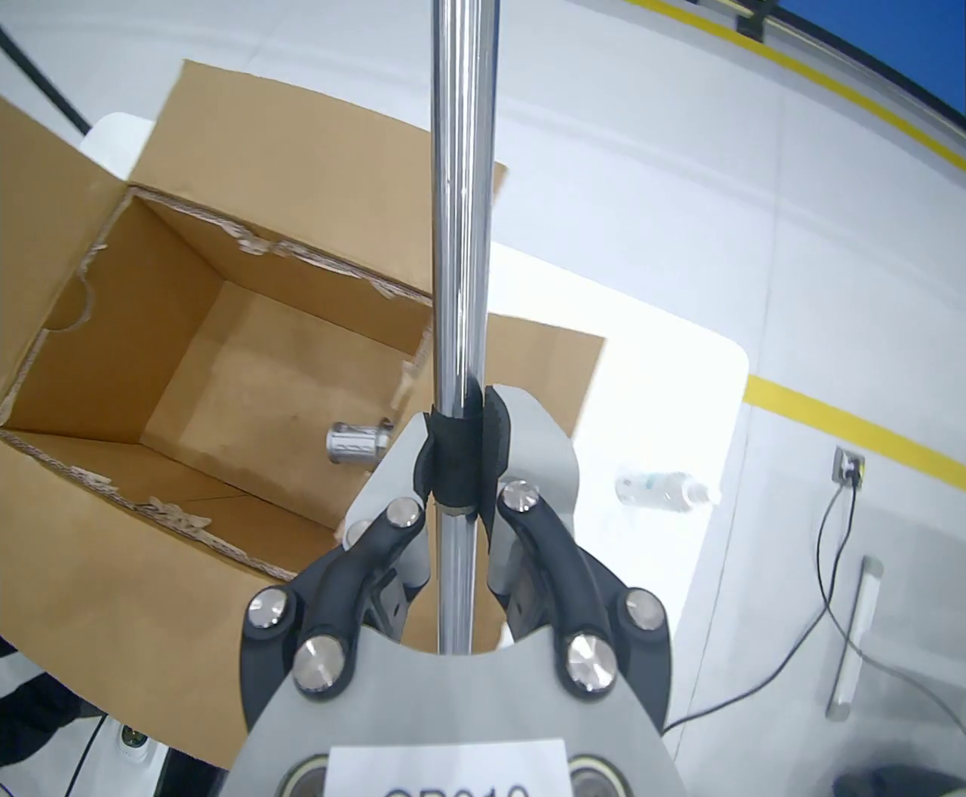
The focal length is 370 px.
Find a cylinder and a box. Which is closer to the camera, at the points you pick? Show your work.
Cylinder: pixel (352, 441), depth ~ 36.4 cm
Box: pixel (105, 355), depth ~ 32.0 cm
Depths: 32.0 < 36.4
Closer to the camera: box
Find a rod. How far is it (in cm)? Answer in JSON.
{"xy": [461, 189], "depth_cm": 9.2}
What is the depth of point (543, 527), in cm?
7.9
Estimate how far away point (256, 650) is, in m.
0.06
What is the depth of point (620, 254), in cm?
117.9
